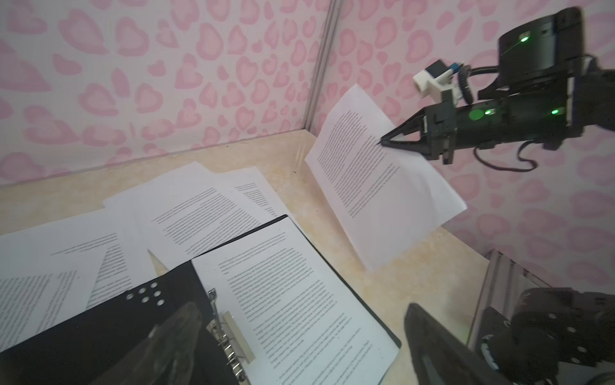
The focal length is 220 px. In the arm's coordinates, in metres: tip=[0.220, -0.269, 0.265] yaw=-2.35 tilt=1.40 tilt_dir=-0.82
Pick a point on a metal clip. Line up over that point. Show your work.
Metal clip: pixel (230, 352)
Going straight down, the gripper lands: below the picture
Error right in the picture: about -0.033 m
Error up in the picture: about 0.066 m
Picture right, in the arm's axes = (cos(yaw), sin(yaw)) = (cos(-2.35), sin(-2.35)) = (-0.703, -0.711)
Picture up, in the arm's axes = (-sin(yaw), cos(yaw)) = (0.711, -0.703)
Move = error right * picture right + error up * picture up = -0.033 * (-0.703, -0.711) + 0.066 * (0.711, -0.703) = (0.070, -0.023) m
Goal = tip + move = (0.220, -0.269) + (0.070, -0.023) = (0.290, -0.292) m
Length of the move = sqrt(0.070^2 + (-0.023)^2) = 0.074 m
Lined up before the move (within 0.02 m)? 0.074 >= 0.02, so no
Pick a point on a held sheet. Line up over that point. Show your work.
Held sheet: pixel (383, 186)
Going straight down, the gripper lands: below the picture
Error right in the picture: about 0.175 m
Error up in the picture: about 0.263 m
Picture right, in the arm's axes = (cos(yaw), sin(yaw)) = (cos(-2.35), sin(-2.35)) = (-0.703, -0.711)
Picture up, in the arm's axes = (-sin(yaw), cos(yaw)) = (0.711, -0.703)
Move = error right * picture right + error up * picture up = 0.175 * (-0.703, -0.711) + 0.263 * (0.711, -0.703) = (0.064, -0.309) m
Goal = tip + move = (0.220, -0.269) + (0.064, -0.309) = (0.284, -0.578) m
Length of the move = sqrt(0.064^2 + (-0.309)^2) = 0.316 m
Lined up before the move (within 0.02 m)? 0.316 >= 0.02, so no
